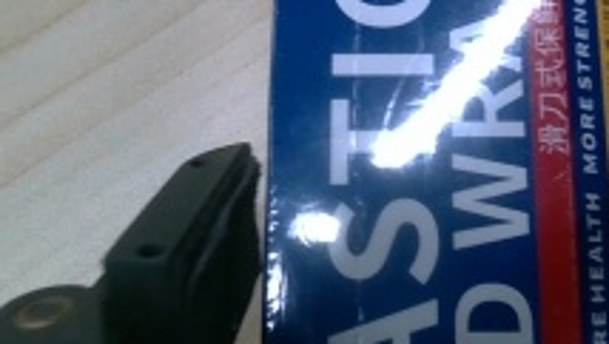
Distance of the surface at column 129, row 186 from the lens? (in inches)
5.2in
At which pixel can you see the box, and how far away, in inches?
column 436, row 21, 3.2in
